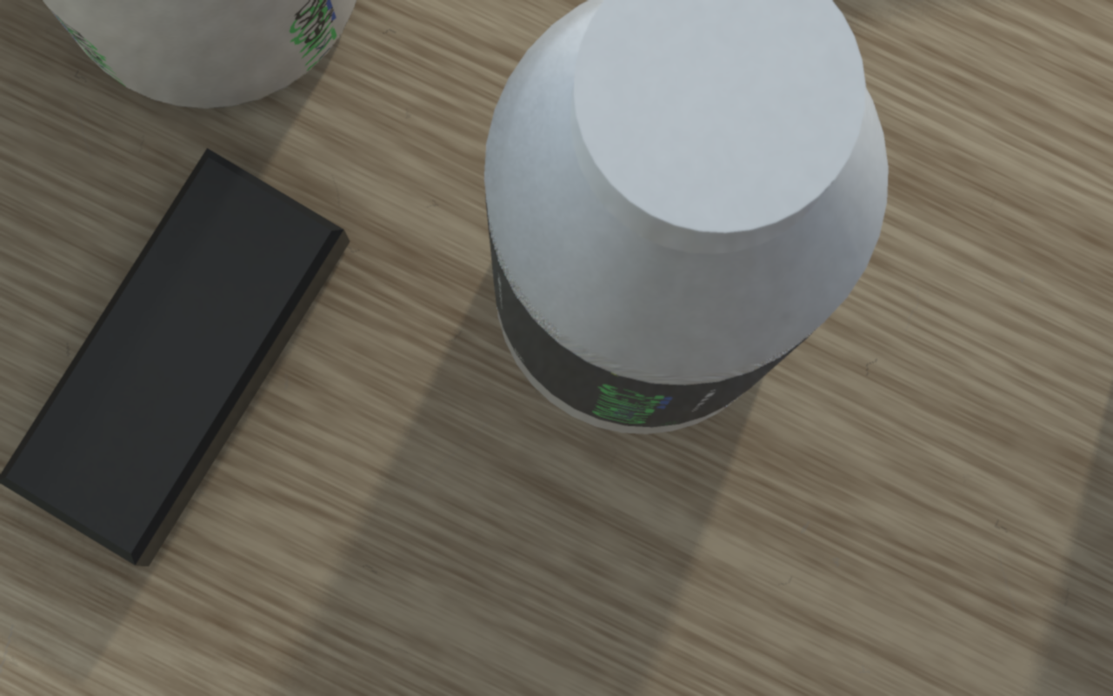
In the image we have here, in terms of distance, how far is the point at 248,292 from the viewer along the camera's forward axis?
0.321m

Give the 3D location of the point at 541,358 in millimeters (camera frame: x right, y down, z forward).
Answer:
(-2, 1, 285)

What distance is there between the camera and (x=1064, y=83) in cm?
34.2

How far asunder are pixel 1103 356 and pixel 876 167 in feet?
0.378

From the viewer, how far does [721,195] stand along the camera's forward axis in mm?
201

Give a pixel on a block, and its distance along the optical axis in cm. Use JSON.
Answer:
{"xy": [175, 359], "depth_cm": 32.0}

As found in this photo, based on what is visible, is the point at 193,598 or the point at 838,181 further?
the point at 193,598

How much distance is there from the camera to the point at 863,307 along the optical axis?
0.337 m

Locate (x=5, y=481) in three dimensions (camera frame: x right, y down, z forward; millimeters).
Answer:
(-89, 21, 317)

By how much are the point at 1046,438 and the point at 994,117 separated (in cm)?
5.6

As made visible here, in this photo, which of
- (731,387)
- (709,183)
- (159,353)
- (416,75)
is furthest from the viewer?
(416,75)

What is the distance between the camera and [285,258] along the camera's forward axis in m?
0.322

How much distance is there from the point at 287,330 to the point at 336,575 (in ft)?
0.137

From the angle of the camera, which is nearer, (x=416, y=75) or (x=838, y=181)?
(x=838, y=181)

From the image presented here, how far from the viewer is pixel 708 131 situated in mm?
202

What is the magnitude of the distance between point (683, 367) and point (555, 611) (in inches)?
3.98

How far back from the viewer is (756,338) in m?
0.236

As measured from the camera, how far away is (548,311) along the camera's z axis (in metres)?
0.240
